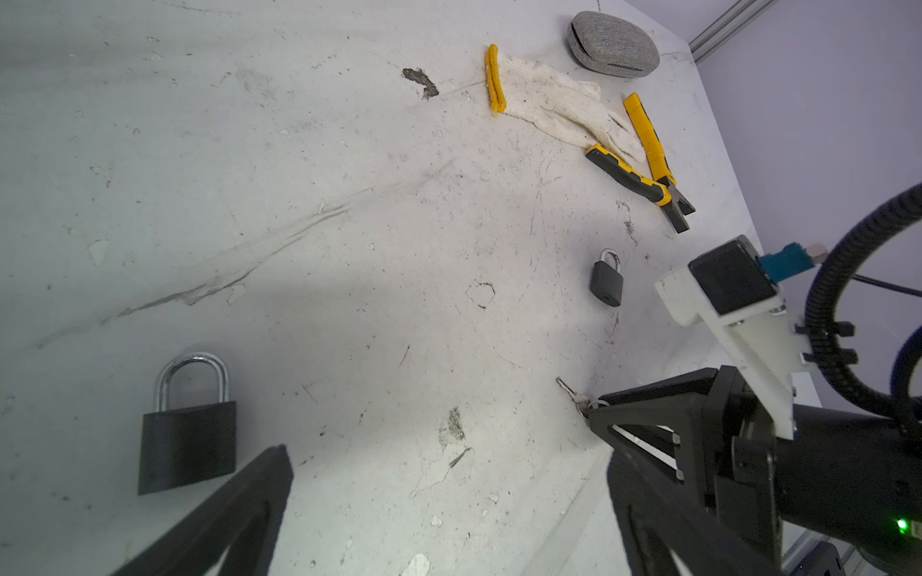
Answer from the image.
how much do we shift the wrist sideways to center the fingers on the padlock at (187, 437)
My estimate is 0.109 m left.
If I'm looking through this camera, how far away is the padlock at (187, 437)?
Somewhere near 0.134 m.
